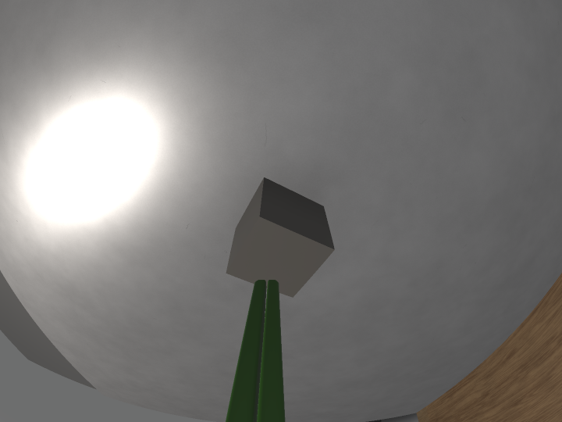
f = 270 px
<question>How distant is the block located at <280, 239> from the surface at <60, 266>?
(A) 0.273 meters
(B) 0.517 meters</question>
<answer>A</answer>
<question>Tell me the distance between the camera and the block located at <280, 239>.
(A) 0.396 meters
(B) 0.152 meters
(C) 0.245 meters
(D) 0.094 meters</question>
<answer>B</answer>
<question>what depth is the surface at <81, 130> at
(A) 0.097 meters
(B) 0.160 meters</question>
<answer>B</answer>
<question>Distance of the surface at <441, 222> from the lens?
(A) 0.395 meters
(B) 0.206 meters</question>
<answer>B</answer>
